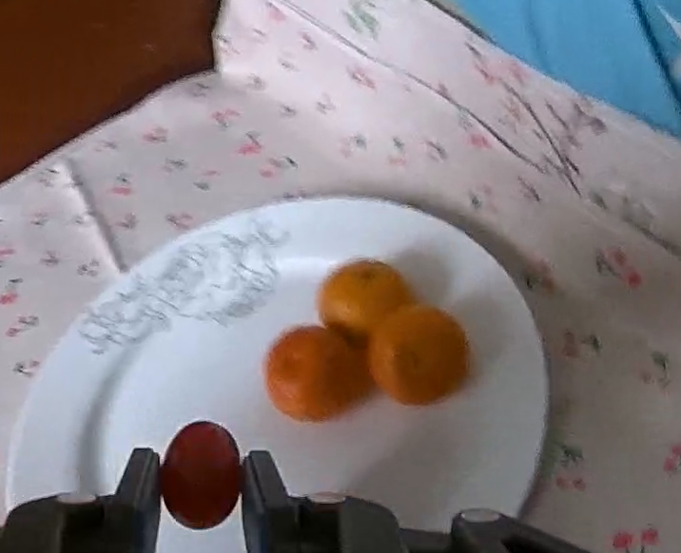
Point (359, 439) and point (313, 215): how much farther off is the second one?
Point (313, 215) sits 70 mm further back.

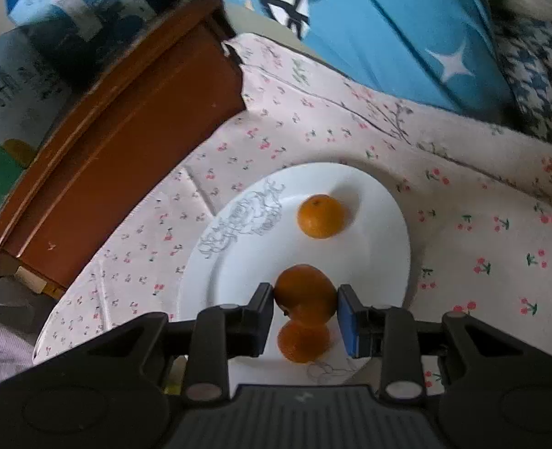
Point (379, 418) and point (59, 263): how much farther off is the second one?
Point (59, 263) sits 409 mm further back.

